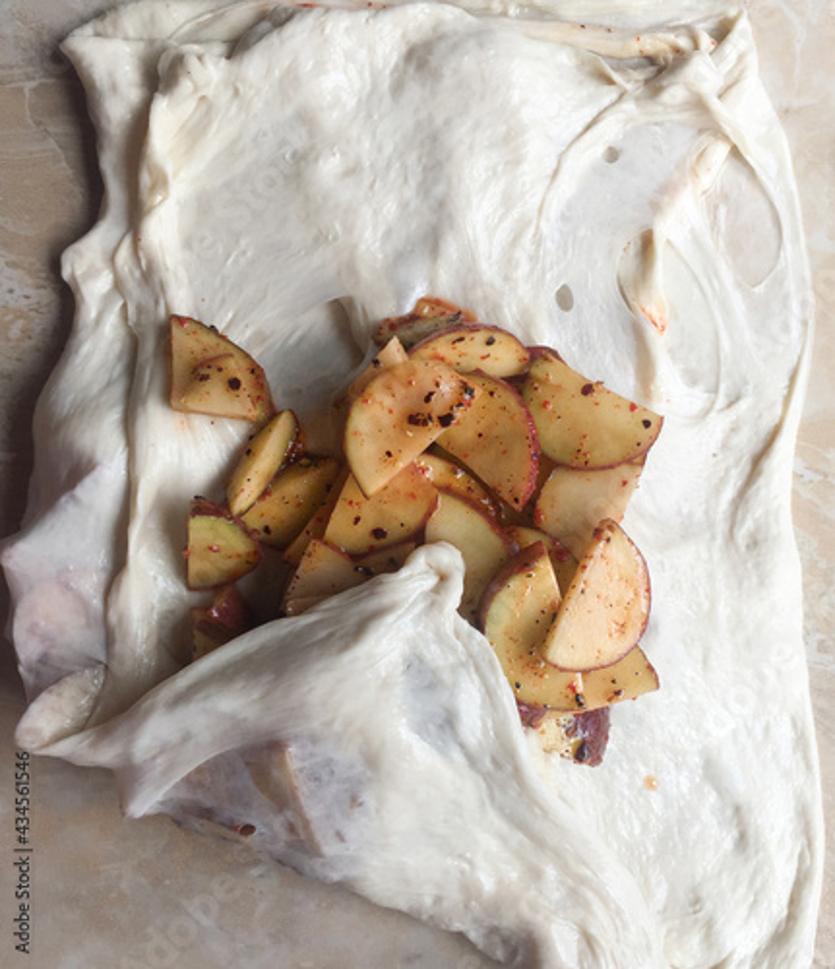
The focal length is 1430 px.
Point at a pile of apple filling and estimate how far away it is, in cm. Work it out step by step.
Location: (450, 485)
Edge pixels: (171, 388), (648, 590)
Size in the image = √((648 − 171)² + (590 − 388)²) = 518 px
Actual size ≈ 18.0 cm
Depth = focal length × actual size ÷ size in the image = 1430 × 18.0 ÷ 518 = 49.7 cm
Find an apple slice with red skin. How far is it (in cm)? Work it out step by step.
Location: (527, 636)
Edge pixels: (491, 582), (605, 706)
Size in the image = √((605 − 491)² + (706 − 582)²) = 168 px
Actual size ≈ 5.8 cm
Depth = focal length × actual size ÷ size in the image = 1430 × 5.8 ÷ 168 = 49.4 cm
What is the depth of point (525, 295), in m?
0.545
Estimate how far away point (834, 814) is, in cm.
59.3
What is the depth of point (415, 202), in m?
0.535
